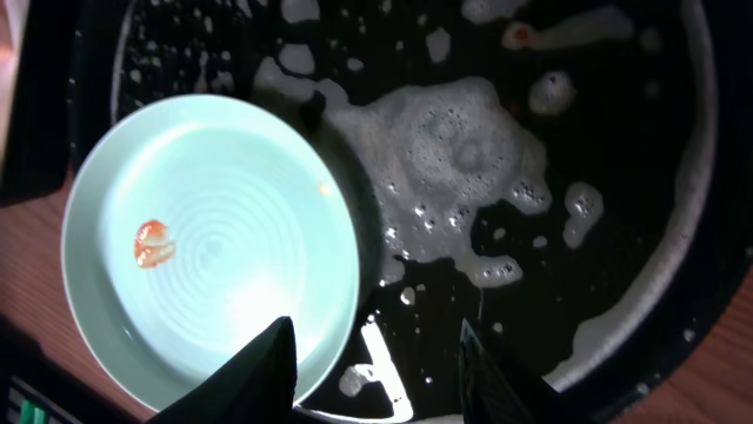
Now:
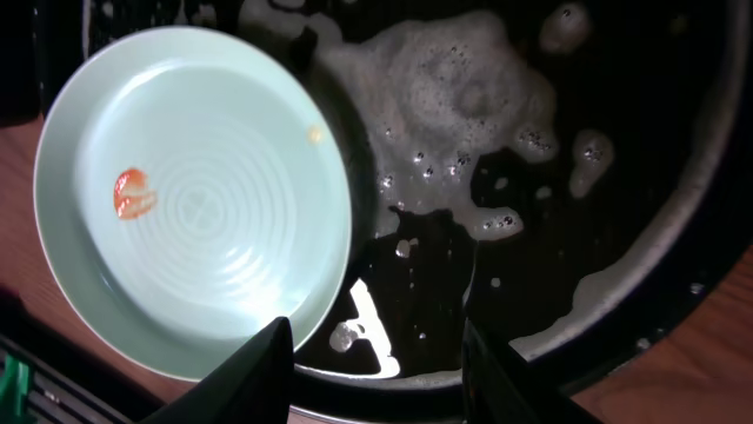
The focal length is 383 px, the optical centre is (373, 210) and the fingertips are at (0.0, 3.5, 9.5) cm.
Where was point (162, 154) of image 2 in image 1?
[181, 207]
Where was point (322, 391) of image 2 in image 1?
out of view
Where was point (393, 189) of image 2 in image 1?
[398, 239]
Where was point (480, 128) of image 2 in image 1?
[477, 182]
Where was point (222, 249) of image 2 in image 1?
[236, 294]
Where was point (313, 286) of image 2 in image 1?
[323, 333]
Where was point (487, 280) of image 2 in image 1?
[490, 325]
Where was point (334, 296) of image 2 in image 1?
[344, 342]
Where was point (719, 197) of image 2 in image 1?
[704, 246]
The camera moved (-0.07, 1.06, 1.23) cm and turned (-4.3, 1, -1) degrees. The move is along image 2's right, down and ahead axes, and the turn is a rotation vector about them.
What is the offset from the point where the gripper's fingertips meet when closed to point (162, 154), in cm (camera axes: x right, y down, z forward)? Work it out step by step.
In image 1: (181, 207)
Lens distortion: small
With the camera's turn undone = (181, 207) rotated by (4.3, -1, 1) degrees = (172, 175)
Shift in y = 175 − 154 = 21 px
Pixels from centre = 175 − 210 = -35 px
Depth = (focal length × move down − pixels from centre × move ahead) ÷ shift = (383 × 1.06 − (-35) × 1.23) ÷ 21 = (405.98 − (-43.05)) ÷ 21 = 449.03 ÷ 21 = 21.4 cm
Right of the camera = (x − centre x) × depth ÷ focal length = (162 − 373) × 21.4 ÷ 383 = -11.8 cm
Down from the camera = (y − centre y) × depth ÷ focal length = (154 − 210) × 21.4 ÷ 383 = -3.1 cm
From the fingertips = (right, down, depth) − fingertips = (-11.8, -3.1, 21.4) − (0.0, 3.5, 9.5) = (-11.8, -6.6, 11.9) cm
Between the fingers? no
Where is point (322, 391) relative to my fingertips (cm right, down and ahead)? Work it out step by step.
In image 1: out of view, so can't triangulate
Estimated depth ≈ 21.8 cm
Right of the camera = (x − centre x) × depth ÷ focal length = (322 − 373) × 21.8 ÷ 383 = -2.9 cm
Down from the camera = (y − centre y) × depth ÷ focal length = (391 − 210) × 21.8 ÷ 383 = 10.3 cm
From the fingertips = (right, down, depth) − fingertips = (-2.9, 10.3, 21.8) − (0.0, 3.5, 9.5) = (-2.9, 6.8, 12.3) cm
Between the fingers? no
